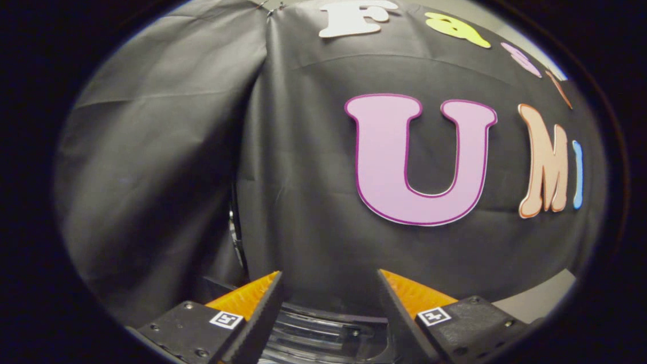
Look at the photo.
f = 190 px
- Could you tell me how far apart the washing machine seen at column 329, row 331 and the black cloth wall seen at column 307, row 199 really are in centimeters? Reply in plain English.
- Roughly 27.6 cm.
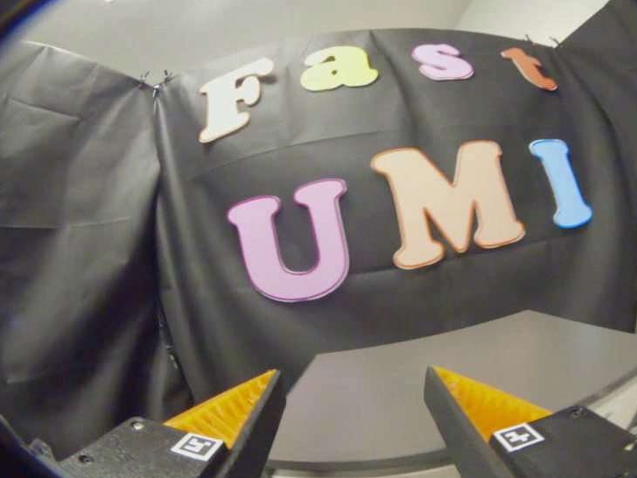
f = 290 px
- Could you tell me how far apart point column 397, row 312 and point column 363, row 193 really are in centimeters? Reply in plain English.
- Roughly 14.8 cm.
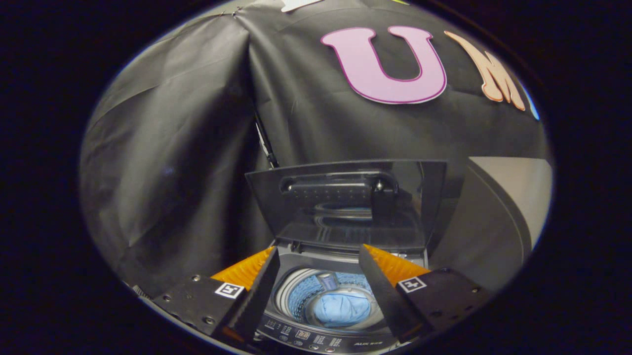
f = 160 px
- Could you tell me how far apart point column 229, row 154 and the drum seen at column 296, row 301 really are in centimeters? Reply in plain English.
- Roughly 43.4 cm.
